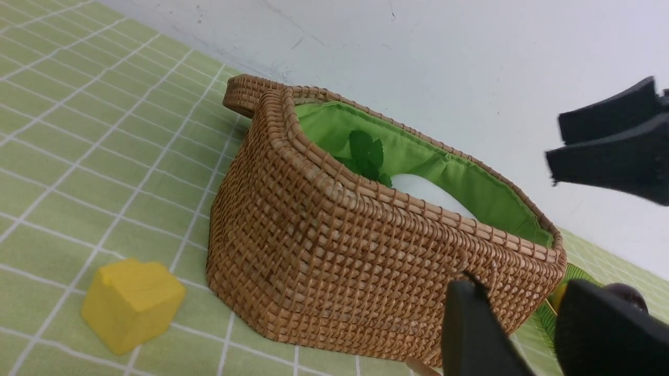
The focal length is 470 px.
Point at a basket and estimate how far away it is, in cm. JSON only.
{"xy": [339, 251], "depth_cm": 28.3}
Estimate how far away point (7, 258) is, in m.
0.259
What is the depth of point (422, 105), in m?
0.738
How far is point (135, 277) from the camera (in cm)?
25.0
